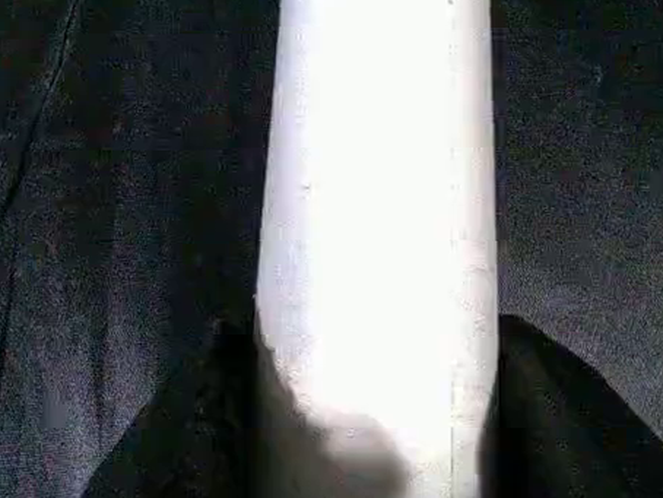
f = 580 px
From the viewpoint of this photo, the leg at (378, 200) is 8.5 centimeters away.
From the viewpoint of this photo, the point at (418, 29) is 9.3 centimeters away.
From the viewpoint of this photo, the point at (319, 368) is 8.0 centimeters away.
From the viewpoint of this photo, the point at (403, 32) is 9.3 centimeters away.
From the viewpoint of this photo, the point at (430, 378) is 7.8 centimeters away.
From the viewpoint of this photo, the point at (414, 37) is 9.3 centimeters away.
